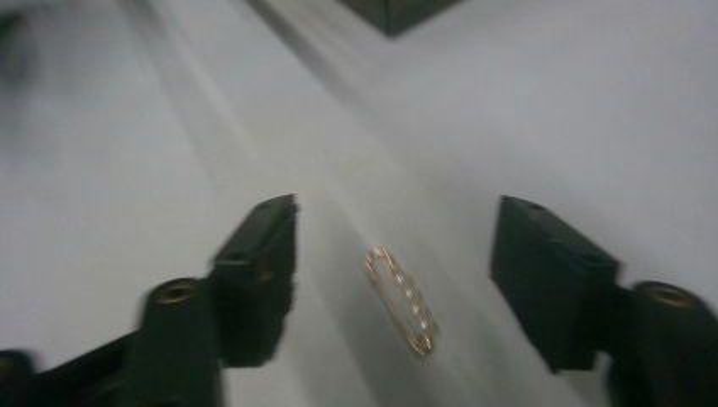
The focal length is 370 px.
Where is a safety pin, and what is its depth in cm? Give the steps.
Location: (407, 309)
Endpoints: (374, 250), (431, 350)
Size in the image = sqrt((431 - 374)^2 + (350 - 250)^2) = 115 px
Physical size ≈ 3.9 cm
Distance from the camera = focal length * physical size / size in the image = 370 * 3.9 / 115 = 12.5 cm
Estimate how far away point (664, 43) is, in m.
0.17
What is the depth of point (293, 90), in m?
0.19
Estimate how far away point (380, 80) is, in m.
0.18
